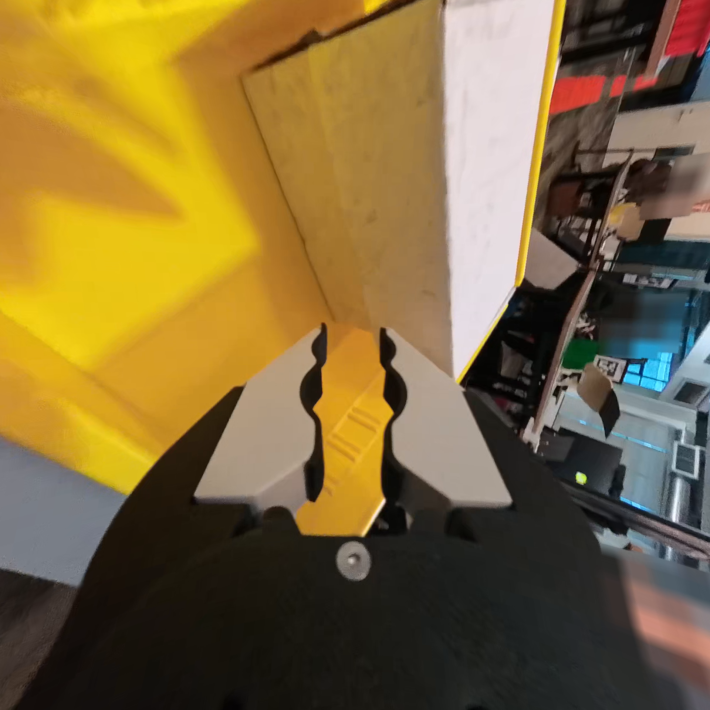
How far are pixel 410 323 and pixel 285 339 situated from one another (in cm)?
8.8

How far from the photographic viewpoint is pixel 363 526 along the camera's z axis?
0.163 metres

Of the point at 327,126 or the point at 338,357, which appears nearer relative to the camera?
the point at 327,126

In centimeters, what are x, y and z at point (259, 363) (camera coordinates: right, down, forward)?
(-6.3, 0.6, 19.7)

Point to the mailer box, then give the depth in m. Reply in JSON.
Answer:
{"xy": [403, 161], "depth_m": 0.113}

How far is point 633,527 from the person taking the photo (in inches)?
27.13

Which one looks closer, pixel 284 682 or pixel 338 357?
pixel 284 682

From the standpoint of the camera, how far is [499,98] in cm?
11.6

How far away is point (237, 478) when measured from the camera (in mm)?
67

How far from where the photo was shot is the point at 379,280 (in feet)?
0.552

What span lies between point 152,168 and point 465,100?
126mm

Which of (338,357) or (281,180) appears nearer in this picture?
(281,180)

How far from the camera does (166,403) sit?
0.520 feet

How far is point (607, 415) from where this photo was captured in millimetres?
1997

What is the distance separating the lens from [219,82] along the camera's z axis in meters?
0.135

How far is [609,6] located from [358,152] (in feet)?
16.329

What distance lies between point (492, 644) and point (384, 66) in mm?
145

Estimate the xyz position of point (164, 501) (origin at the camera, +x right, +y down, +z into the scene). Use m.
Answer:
(-0.040, 0.031, 0.062)
